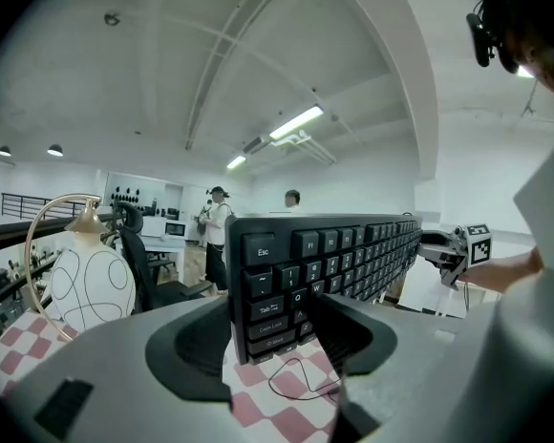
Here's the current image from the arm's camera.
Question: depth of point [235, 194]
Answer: about 6.20 m

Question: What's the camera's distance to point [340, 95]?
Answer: about 1.90 m

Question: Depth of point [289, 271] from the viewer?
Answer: about 0.09 m

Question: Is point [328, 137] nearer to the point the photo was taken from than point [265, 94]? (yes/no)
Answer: no

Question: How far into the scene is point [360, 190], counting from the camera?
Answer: about 2.84 m

